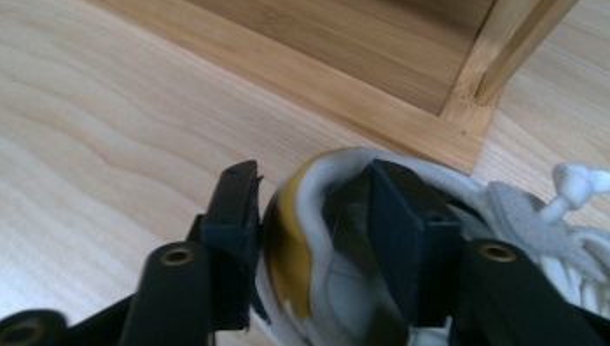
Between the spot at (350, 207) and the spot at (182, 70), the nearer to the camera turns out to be the spot at (350, 207).
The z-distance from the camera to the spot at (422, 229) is 2.9 inches.
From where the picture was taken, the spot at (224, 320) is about 3.0 inches away.
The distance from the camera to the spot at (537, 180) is 6.6 inches.
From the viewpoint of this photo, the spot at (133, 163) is 6.3 inches away.
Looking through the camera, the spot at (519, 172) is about 6.7 inches away.
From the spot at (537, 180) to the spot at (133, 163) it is 6.9 inches.
